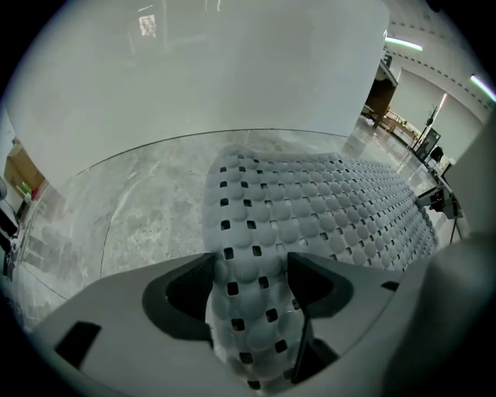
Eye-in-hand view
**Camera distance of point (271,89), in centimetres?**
22.2 centimetres.

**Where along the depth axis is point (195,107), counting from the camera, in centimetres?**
22.2 centimetres.

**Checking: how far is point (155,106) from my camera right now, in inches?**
7.3 inches.

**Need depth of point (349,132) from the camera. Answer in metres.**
0.347 metres.

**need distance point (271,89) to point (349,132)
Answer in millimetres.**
369 millimetres.

